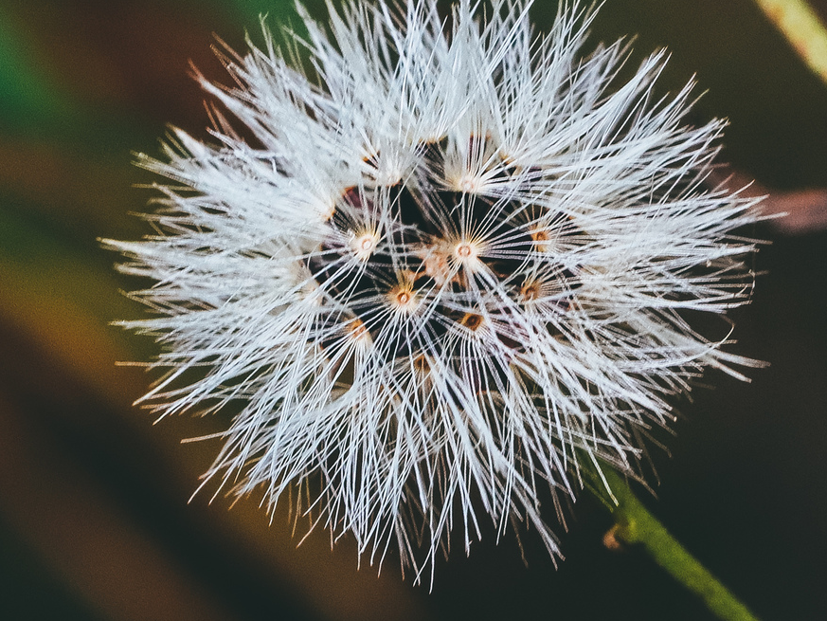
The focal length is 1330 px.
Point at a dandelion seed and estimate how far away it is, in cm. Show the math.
Pixel: (437, 268)
Endpoints: (146, 396), (716, 140)
Apparent size = √((716 − 146)² + (396 − 140)²) = 625 px
Physical size ≈ 2.5 cm
Depth = focal length × physical size / apparent size = 1330 × 2.5 / 625 = 5.3 cm
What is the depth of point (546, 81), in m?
0.054
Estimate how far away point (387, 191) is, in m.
0.054
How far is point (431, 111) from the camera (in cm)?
5.5
